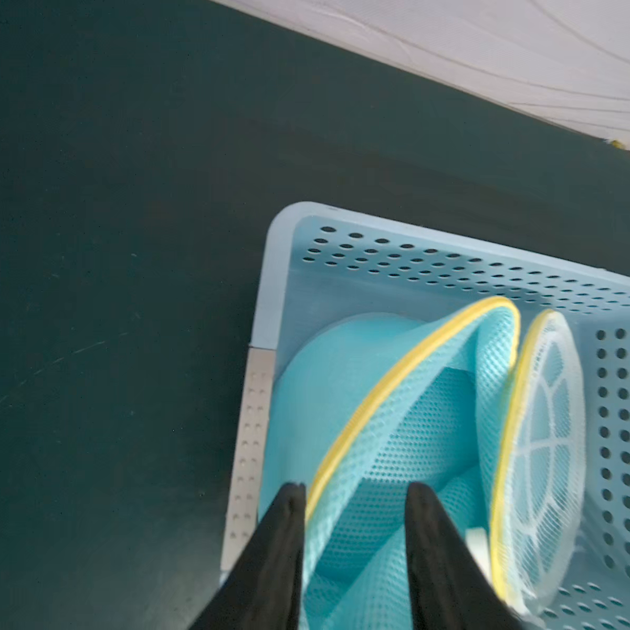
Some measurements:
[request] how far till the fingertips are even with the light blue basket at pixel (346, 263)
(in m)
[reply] 0.146m
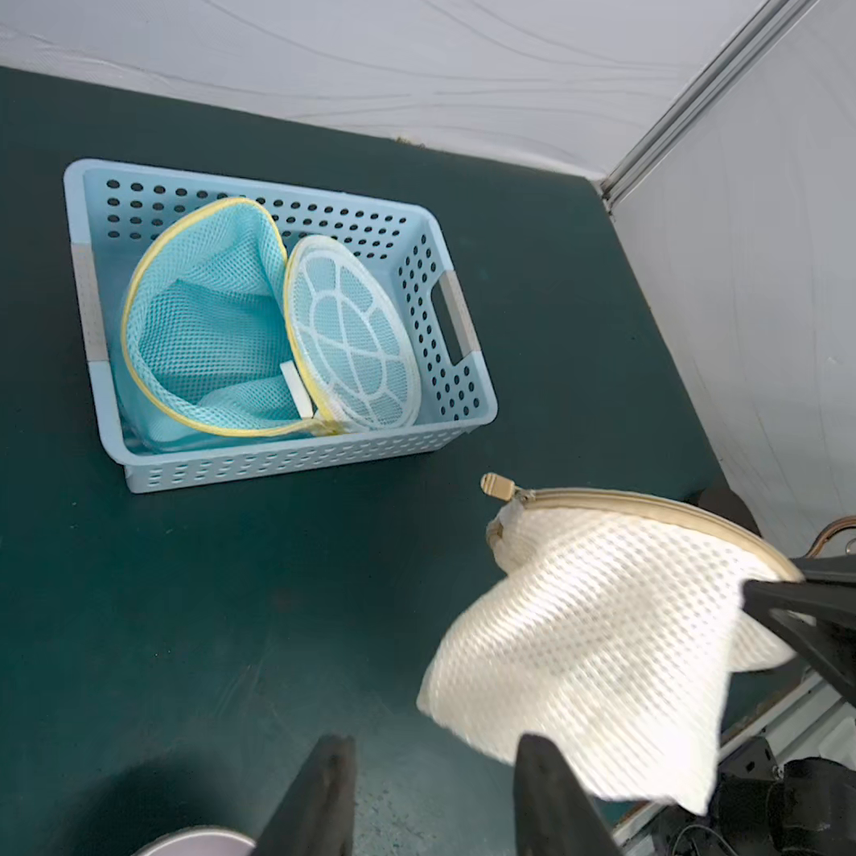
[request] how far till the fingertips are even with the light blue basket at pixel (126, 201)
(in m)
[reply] 0.370m
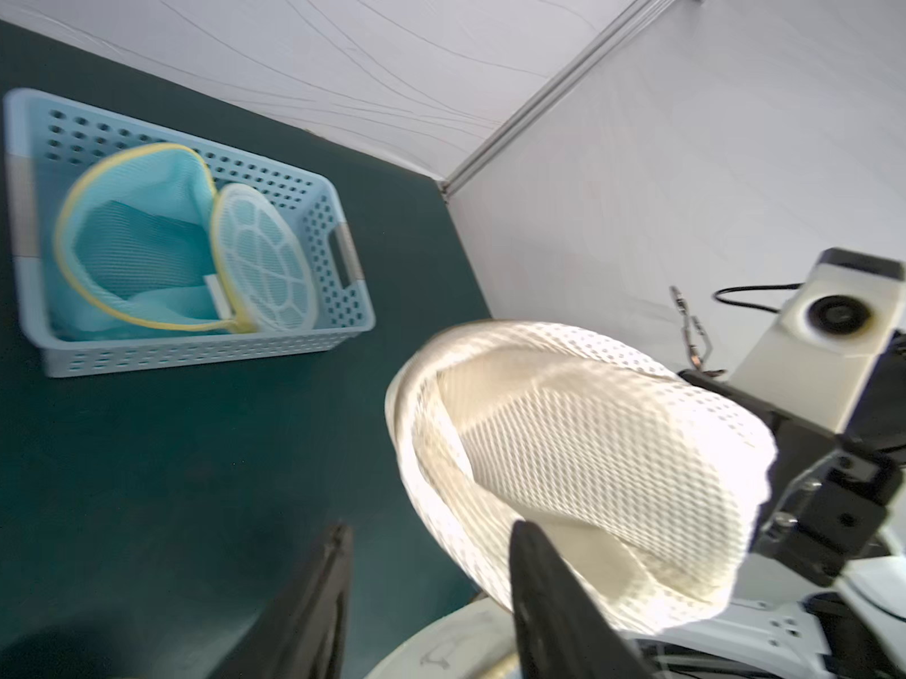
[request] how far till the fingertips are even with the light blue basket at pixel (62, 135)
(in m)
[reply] 0.299m
